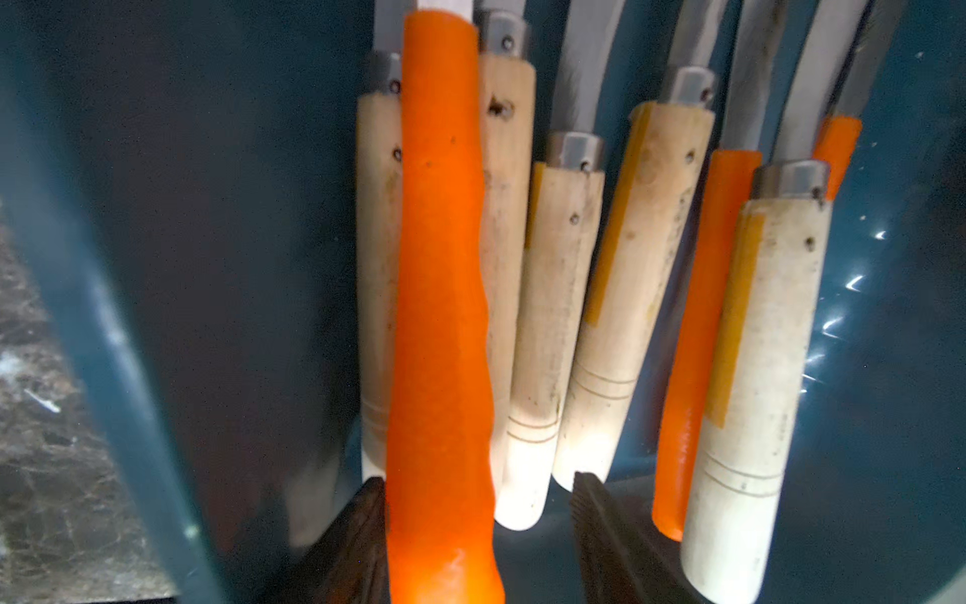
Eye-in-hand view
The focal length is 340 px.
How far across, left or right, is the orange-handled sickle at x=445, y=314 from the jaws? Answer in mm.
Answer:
8 left
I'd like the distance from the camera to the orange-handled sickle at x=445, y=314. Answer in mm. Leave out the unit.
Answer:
72
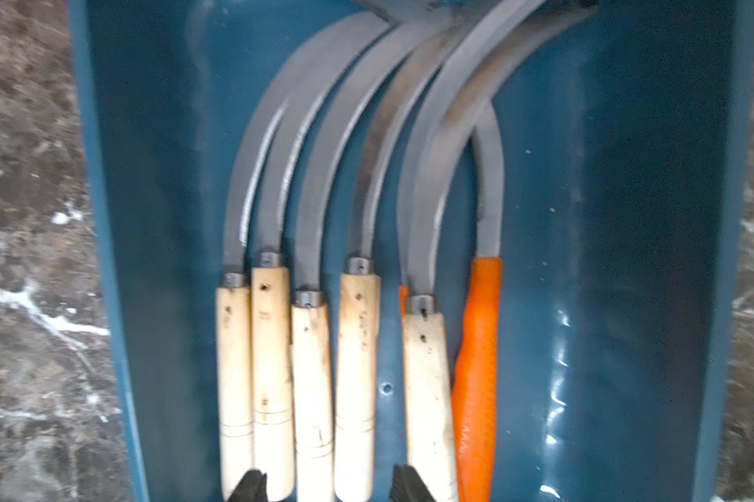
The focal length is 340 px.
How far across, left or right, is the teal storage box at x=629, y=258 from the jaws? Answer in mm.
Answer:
142 right
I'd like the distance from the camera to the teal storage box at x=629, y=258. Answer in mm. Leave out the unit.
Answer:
160
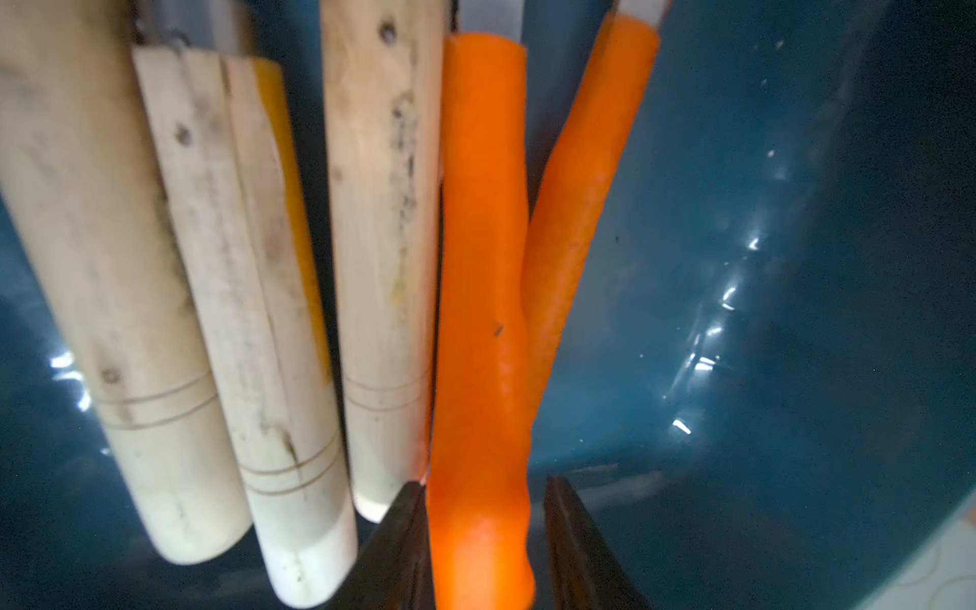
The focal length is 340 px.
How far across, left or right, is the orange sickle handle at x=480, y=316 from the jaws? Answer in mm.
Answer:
2 left
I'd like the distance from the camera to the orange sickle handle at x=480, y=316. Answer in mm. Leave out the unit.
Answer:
75
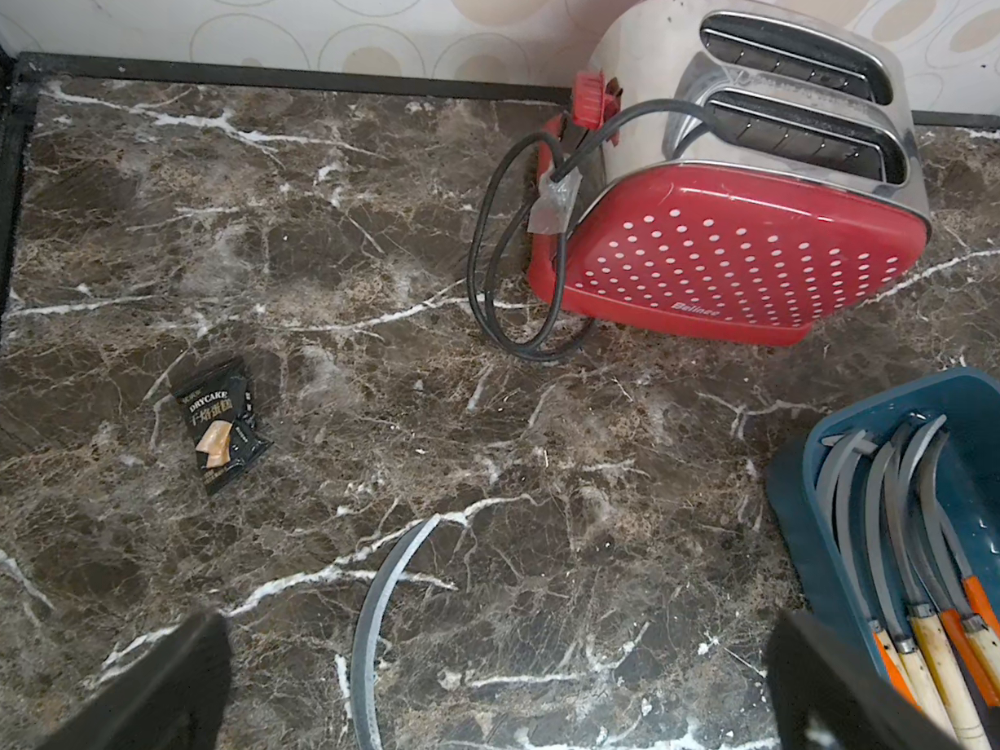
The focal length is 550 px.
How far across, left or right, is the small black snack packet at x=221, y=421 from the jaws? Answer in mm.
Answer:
197 left
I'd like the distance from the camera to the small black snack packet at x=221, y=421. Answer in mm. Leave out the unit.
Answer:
388
